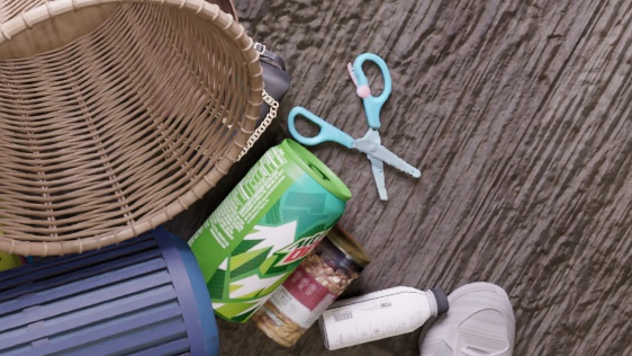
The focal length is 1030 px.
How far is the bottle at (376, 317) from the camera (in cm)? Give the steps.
Opposite edges: (321, 330), (446, 298)
Actual size parallel to the image plane ≈ 11.6 cm
Size in pixels = sqrt((446 - 321)^2 + (330 - 298)^2) = 129 px
Depth = focal length * actual size / size in pixels = 1030 * 11.6 / 129 = 92.6 cm
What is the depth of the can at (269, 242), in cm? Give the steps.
Opposite edges: (332, 171), (212, 309)
Actual size parallel to the image plane ≈ 15.3 cm
Size in pixels = sqrt((332 - 212)^2 + (309 - 171)^2) = 183 px
Depth = focal length * actual size / size in pixels = 1030 * 15.3 / 183 = 86.1 cm
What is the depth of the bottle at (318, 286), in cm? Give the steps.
Opposite edges: (356, 241), (267, 337)
Actual size parallel to the image plane ≈ 11.4 cm
Size in pixels = sqrt((356 - 267)^2 + (337 - 241)^2) = 131 px
Depth = focal length * actual size / size in pixels = 1030 * 11.4 / 131 = 89.6 cm
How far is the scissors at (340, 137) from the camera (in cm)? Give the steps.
Opposite edges: (364, 53), (386, 200)
Actual size parallel to the image plane ≈ 12.9 cm
Size in pixels = sqrt((386 - 364)^2 + (200 - 53)^2) = 149 px
Depth = focal length * actual size / size in pixels = 1030 * 12.9 / 149 = 89.2 cm
